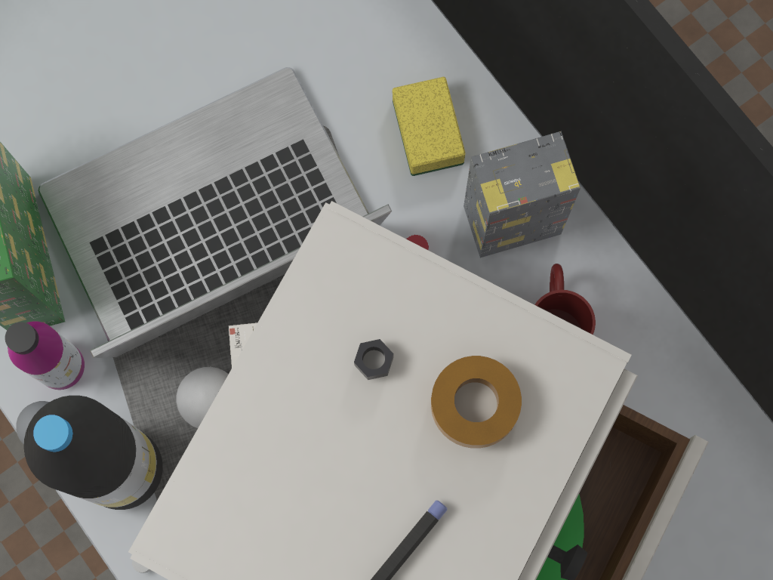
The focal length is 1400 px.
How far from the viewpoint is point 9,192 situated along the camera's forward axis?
1.427m

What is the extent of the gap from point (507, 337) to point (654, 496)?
20.4cm

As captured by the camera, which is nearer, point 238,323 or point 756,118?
point 238,323

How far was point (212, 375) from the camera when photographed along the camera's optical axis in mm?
1460

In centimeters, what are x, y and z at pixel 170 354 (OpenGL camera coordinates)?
(-23.5, -7.0, -152.6)

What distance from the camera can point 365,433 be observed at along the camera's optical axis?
3.340 feet

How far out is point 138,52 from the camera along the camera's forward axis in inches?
63.30

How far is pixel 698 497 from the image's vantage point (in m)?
1.488

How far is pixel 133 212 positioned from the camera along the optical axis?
5.085 ft

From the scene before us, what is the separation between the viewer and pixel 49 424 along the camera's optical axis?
1.197 metres

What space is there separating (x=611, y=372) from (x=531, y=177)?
399mm

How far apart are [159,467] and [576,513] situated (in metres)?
0.502

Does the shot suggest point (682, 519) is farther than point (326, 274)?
Yes

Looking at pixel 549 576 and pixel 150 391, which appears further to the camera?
pixel 150 391

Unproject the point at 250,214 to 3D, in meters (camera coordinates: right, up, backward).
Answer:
(-0.151, 0.084, -1.547)

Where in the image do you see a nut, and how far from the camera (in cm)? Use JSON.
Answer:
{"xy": [368, 348], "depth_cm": 101.9}

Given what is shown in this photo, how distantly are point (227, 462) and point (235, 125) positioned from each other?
25.18 inches

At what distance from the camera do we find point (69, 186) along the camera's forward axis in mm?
1558
